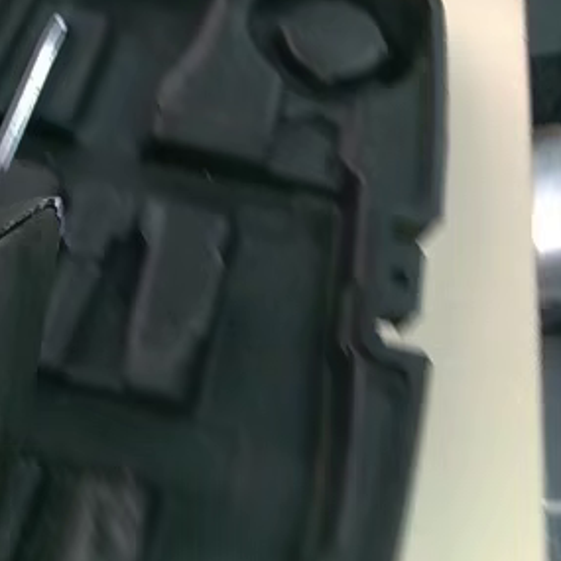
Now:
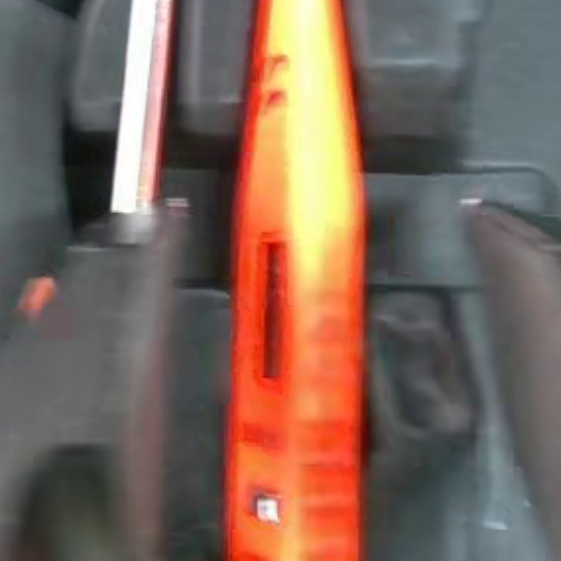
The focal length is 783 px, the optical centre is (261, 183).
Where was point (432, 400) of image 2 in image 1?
[116, 545]
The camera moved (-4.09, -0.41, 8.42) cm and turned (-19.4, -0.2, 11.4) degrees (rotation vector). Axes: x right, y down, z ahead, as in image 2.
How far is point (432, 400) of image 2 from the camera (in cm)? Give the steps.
In image 1: (116, 545)
Lens distortion: small
Without the rotation = (116, 545) rotated by (19.4, 0.2, -11.4) degrees = (175, 277)
Parallax in x = 175 - 432 = -257 px
Pixels from centre = 175 - 261 = -86 px
Depth = (focal length × move right - pixels from centre × move ahead) / parallax = (783 × (-4.09) - (-86) × 8.42) / (-257) = (-3202.47 - (-724.12)) / (-257) = -2478.35 / (-257) = 9.6 cm
